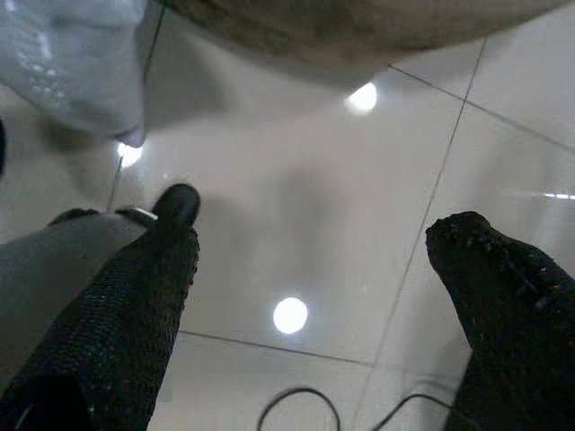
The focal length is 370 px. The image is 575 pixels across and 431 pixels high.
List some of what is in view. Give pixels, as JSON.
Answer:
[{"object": "pillow", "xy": [72, 62]}]

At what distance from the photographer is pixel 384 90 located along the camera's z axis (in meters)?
0.714

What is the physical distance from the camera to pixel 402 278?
2.561 ft

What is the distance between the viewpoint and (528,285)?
6.6 centimetres

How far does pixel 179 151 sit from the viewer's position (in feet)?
2.040

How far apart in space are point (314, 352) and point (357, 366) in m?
0.108

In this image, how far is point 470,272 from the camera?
3.28 inches

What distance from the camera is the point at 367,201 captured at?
28.93 inches

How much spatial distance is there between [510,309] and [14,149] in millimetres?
684

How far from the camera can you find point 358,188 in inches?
28.54

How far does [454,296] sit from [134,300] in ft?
0.247

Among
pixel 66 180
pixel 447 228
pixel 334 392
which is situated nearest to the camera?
pixel 447 228

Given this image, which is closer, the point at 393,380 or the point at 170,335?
the point at 170,335

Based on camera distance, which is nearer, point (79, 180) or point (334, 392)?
point (79, 180)

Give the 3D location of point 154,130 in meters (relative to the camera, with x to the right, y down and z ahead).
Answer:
(-0.219, -0.130, 0.602)

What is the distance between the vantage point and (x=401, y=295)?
2.577ft

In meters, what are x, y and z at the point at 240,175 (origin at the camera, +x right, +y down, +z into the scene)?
(-0.082, -0.060, 0.654)

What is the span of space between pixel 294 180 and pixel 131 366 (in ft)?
2.061
